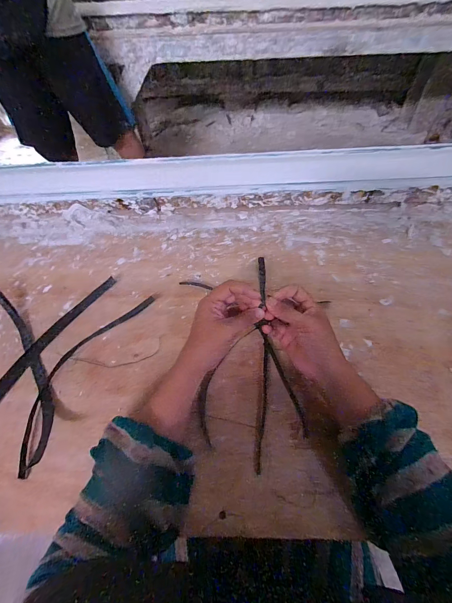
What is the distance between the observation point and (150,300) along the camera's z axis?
45.3cm

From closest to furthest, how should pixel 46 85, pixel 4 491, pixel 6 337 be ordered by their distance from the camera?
pixel 4 491
pixel 6 337
pixel 46 85

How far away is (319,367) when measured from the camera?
333mm

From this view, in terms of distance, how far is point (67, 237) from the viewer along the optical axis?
531mm

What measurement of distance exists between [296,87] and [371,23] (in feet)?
3.882

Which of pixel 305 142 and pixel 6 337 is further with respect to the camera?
pixel 305 142

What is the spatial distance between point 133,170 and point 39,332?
0.303 metres

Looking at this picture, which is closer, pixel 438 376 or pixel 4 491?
pixel 4 491

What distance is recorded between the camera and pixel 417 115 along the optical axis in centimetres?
199.7

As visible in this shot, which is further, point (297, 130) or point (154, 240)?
point (297, 130)

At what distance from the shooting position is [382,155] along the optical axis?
0.527 m

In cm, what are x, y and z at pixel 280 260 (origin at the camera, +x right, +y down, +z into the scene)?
(9.1, -6.9, 48.3)

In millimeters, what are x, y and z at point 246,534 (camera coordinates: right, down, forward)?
(22, 249, 310)

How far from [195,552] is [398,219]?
572 millimetres

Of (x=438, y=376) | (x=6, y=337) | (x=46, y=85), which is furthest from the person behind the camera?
(x=46, y=85)

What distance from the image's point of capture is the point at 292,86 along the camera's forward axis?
2048mm

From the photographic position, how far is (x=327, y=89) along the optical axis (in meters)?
1.989

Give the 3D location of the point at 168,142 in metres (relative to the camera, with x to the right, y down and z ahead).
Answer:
(-0.398, -1.108, 2.019)

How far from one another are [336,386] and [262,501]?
0.152 meters

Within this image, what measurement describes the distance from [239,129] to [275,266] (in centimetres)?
198.7

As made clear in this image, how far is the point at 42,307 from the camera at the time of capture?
461mm

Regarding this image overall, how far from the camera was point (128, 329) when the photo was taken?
43.4cm

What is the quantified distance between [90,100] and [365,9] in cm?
99.4
